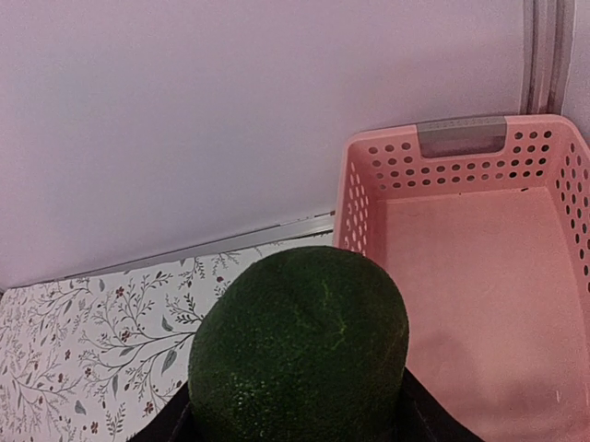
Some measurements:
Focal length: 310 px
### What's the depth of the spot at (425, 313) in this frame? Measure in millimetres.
232 millimetres

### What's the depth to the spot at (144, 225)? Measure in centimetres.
36.7 centimetres

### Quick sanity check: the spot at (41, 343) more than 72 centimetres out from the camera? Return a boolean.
false

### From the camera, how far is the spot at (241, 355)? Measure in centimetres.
6.4 centimetres

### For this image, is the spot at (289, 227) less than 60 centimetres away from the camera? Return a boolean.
true

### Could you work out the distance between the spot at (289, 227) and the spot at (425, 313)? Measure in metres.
0.172 metres

